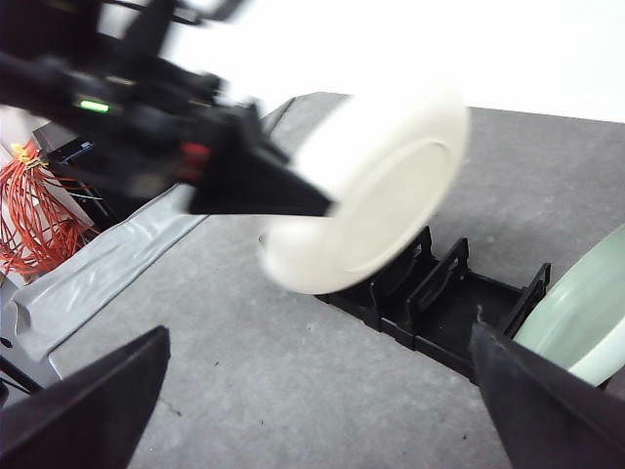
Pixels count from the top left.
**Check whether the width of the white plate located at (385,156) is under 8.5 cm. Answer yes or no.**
No

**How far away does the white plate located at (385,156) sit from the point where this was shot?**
I'd say 28.5 cm.

